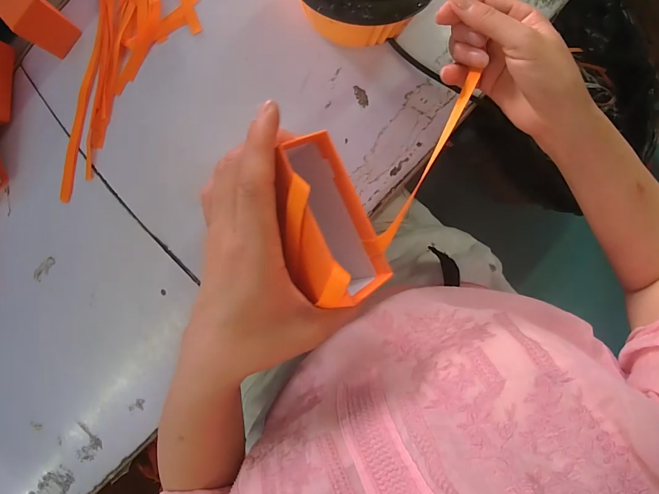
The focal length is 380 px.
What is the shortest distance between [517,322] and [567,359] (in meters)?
0.053

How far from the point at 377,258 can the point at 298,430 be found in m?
0.146

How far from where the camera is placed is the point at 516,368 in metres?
0.215

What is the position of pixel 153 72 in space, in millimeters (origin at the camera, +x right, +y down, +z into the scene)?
(-163, -155, 294)

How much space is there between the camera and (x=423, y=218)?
594 mm

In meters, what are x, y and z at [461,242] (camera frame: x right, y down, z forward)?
(0.162, -0.003, 0.452)

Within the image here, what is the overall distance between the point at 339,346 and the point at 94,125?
0.998 feet

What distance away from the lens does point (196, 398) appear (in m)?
0.229

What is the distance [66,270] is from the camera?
0.311m

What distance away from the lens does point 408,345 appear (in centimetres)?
29.6

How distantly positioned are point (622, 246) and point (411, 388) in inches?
8.12

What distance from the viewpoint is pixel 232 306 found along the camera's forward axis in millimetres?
200

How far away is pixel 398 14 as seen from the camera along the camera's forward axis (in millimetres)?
221

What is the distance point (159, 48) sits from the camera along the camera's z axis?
29.1cm

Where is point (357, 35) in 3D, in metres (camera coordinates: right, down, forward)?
(0.023, -0.179, 0.288)

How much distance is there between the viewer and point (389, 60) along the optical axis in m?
0.294

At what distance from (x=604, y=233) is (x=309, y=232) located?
9.53 inches
